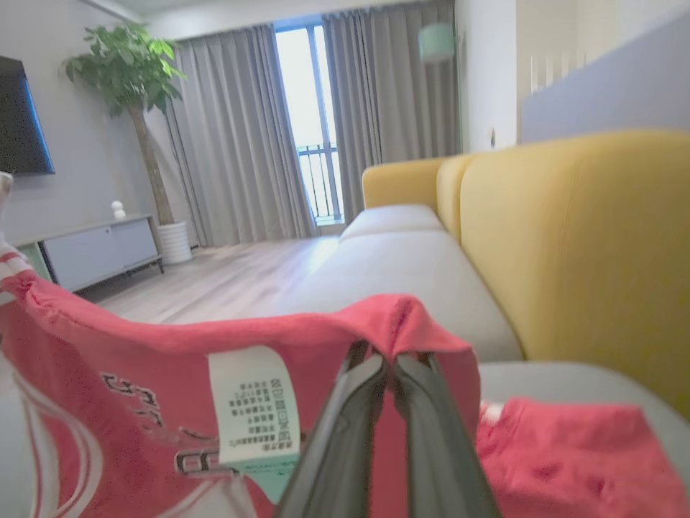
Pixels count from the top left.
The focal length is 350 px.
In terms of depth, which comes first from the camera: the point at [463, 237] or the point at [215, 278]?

point at [463, 237]

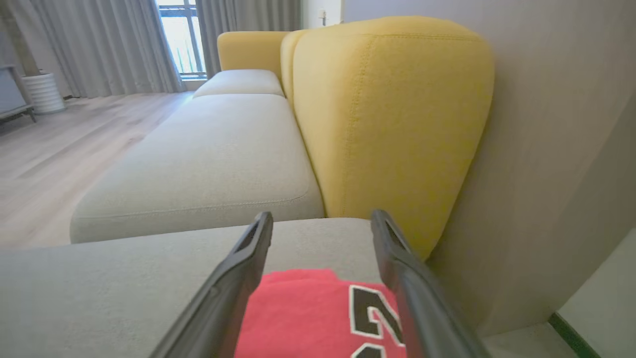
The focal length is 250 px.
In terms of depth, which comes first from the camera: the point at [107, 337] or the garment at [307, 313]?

garment at [307, 313]

